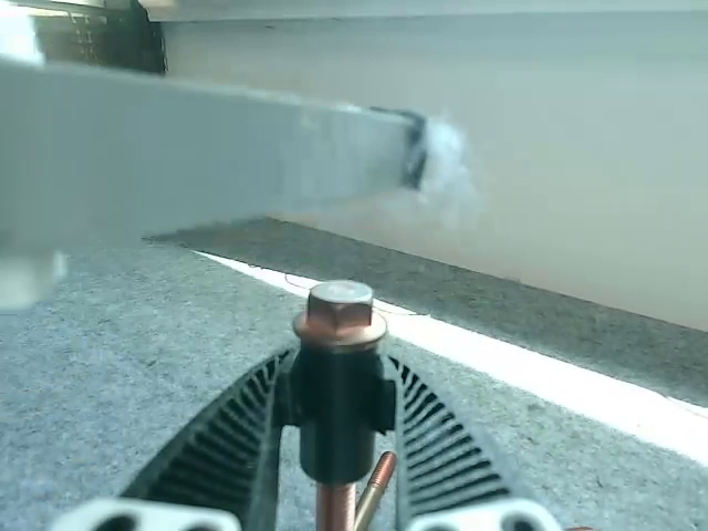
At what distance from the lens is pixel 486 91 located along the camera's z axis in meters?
0.461

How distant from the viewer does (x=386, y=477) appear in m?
0.273

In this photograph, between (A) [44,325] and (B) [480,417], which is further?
(A) [44,325]

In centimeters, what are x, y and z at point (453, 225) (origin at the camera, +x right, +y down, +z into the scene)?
(9.2, -4.4, 52.9)

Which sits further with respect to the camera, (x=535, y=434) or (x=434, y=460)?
(x=535, y=434)

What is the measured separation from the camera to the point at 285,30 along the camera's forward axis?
57.1 centimetres

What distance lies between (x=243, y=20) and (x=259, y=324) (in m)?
0.390

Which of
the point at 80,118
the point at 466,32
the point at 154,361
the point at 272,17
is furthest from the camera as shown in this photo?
the point at 272,17

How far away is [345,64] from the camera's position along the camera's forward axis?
1.773 feet

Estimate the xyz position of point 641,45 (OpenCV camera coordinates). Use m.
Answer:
(0.208, -0.168, 0.380)

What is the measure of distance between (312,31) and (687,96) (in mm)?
372

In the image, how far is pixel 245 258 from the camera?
564 millimetres

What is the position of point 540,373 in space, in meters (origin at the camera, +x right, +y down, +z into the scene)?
(0.128, 0.079, 0.369)

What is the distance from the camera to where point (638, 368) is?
14.67 inches

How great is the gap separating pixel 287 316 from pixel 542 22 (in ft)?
1.078

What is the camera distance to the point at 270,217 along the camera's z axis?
0.691 metres

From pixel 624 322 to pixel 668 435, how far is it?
14.0 cm

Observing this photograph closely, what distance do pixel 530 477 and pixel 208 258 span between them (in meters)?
0.412

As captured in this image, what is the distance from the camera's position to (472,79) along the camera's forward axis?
1.520ft

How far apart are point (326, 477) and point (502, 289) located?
39.7 cm

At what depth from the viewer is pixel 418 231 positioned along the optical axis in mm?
558

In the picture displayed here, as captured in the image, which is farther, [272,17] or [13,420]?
[272,17]

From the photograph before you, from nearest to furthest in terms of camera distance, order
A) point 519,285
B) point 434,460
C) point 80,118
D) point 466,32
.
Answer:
point 80,118, point 434,460, point 466,32, point 519,285
